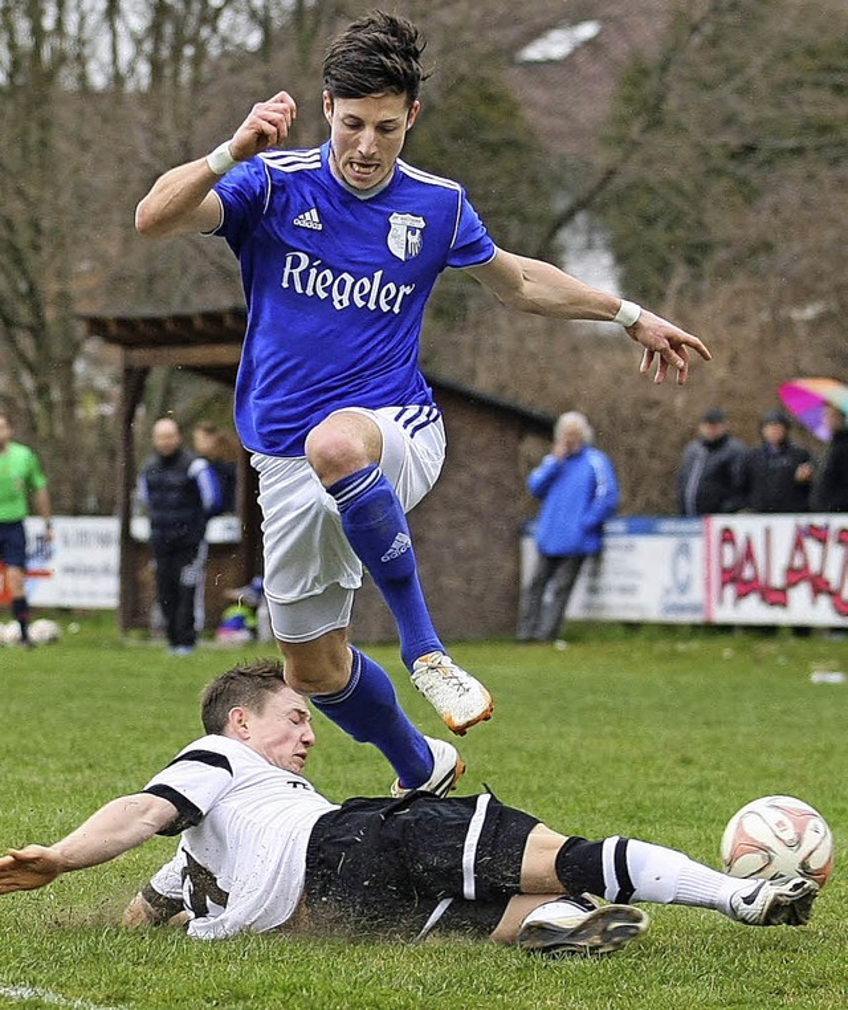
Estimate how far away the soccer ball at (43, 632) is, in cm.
1856.2
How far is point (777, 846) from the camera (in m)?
5.180
